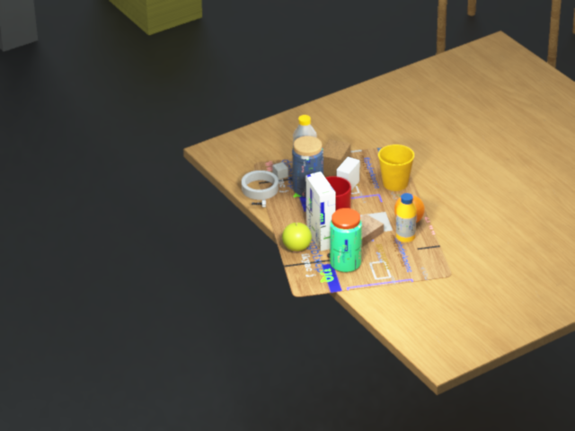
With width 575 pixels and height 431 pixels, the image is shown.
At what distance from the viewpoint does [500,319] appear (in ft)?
14.257

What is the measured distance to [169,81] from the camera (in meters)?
6.298

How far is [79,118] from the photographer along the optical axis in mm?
6129

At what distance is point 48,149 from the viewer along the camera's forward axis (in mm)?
5987

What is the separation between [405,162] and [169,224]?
3.685 ft

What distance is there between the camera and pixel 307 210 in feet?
15.023

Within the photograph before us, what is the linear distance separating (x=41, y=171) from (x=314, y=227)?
5.209ft

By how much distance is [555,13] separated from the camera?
6.037 metres

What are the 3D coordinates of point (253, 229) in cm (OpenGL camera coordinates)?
(-10.1, -4.2, -563.4)

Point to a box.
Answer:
(319, 209)

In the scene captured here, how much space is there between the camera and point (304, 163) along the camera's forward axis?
4.669 metres

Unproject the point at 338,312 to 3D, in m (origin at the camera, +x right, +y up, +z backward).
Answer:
(0.144, -0.277, -5.315)

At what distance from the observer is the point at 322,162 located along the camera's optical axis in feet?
15.429

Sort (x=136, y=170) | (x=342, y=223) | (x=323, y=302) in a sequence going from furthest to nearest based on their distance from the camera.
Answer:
(x=136, y=170) > (x=323, y=302) > (x=342, y=223)

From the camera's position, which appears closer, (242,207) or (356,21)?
(242,207)

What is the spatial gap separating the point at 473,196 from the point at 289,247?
520 millimetres

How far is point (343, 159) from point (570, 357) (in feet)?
3.006

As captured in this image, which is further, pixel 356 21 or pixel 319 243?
pixel 356 21
